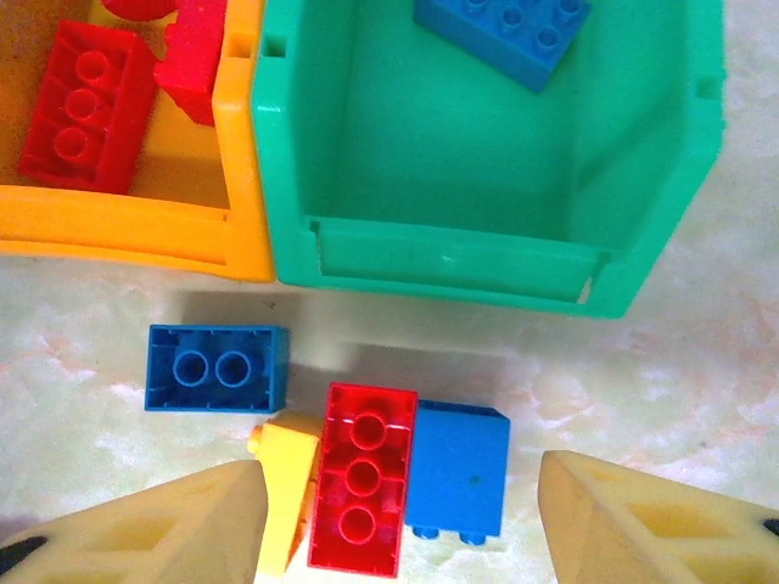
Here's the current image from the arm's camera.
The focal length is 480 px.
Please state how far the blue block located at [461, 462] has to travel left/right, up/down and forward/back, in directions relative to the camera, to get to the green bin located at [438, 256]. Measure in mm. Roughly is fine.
left by 8, up by 68, back by 3
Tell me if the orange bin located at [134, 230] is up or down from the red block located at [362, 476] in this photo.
up
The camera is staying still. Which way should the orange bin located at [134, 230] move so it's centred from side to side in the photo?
right
